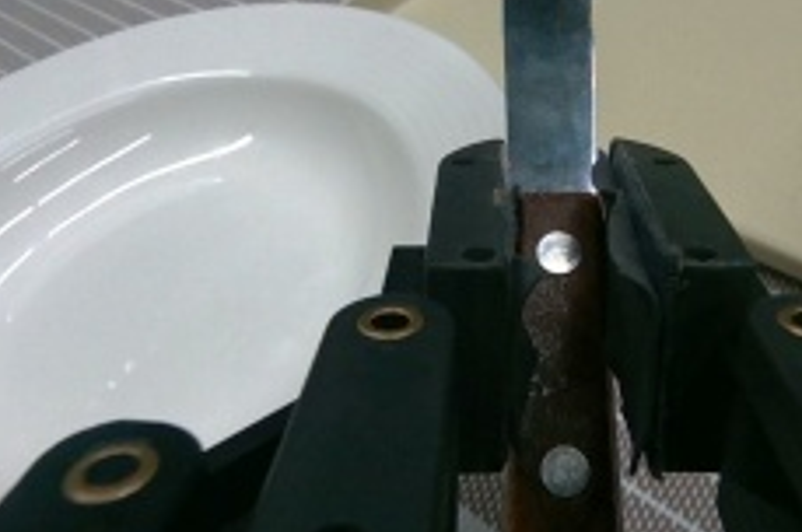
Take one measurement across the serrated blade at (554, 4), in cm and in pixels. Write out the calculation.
Physical size ≈ 1.2 cm
Endpoints: (506, 6), (590, 4)
Size in pixels = √((590 - 506)² + (6 - 4)²) = 84 px
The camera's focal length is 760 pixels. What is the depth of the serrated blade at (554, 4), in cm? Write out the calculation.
Distance from the camera = focal length · physical size / size in pixels = 760 · 1.2 / 84 = 10.9 cm
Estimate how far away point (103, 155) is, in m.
0.240
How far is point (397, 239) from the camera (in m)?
0.197
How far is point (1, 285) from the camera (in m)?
0.214
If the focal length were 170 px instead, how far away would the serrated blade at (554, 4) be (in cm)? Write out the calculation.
Distance from the camera = focal length · physical size / size in pixels = 170 · 1.2 / 84 = 2.4 cm
